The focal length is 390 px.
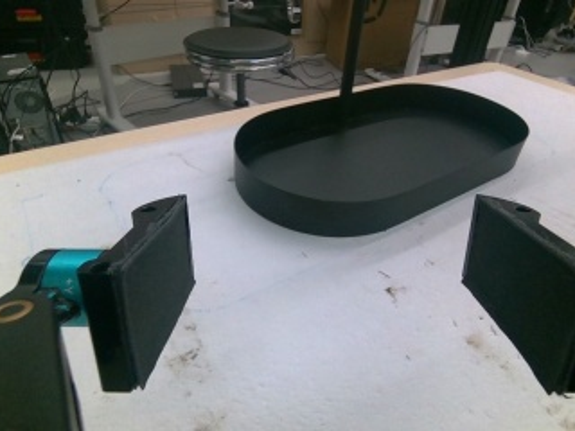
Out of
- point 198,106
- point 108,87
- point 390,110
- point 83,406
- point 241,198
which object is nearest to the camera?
point 83,406

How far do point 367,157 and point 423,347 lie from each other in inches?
7.81

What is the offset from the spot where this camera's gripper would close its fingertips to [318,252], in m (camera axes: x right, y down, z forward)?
(0.008, 0.017, 0.140)

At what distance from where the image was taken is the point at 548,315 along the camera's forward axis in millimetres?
75

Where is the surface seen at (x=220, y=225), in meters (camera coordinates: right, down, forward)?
(-0.046, 0.007, 0.269)

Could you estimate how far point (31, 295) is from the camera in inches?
2.62

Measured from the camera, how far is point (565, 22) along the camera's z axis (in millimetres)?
3557

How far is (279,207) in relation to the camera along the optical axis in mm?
262

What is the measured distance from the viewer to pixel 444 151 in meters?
0.375

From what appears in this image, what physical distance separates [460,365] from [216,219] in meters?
0.174

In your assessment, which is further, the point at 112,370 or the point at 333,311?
the point at 333,311

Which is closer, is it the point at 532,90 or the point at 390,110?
the point at 390,110

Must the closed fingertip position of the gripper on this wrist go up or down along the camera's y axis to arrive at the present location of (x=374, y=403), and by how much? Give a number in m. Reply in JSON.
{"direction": "down", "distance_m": 0.078}

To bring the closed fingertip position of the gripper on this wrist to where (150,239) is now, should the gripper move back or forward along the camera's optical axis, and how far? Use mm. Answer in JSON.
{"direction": "back", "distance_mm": 33}

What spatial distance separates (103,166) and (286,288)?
0.651 ft

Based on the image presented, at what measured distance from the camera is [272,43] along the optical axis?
3.572ft

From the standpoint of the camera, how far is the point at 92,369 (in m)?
0.180

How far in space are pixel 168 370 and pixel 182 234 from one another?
0.113 metres

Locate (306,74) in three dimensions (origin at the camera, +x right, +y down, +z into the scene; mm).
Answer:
(124, -921, 2530)

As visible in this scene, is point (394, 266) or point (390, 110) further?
point (390, 110)

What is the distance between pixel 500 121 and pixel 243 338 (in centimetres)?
35.0

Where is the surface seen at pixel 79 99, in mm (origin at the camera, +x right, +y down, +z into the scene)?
(-961, -538, 1804)

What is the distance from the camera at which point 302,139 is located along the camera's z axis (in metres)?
0.371

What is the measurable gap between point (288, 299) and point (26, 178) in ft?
0.765

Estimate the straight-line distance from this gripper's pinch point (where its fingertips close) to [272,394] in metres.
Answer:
0.099

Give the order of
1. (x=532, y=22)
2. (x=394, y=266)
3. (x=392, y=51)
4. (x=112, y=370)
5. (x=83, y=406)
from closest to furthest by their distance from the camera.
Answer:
(x=112, y=370)
(x=83, y=406)
(x=394, y=266)
(x=392, y=51)
(x=532, y=22)

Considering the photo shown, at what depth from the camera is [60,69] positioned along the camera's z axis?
210.7 cm
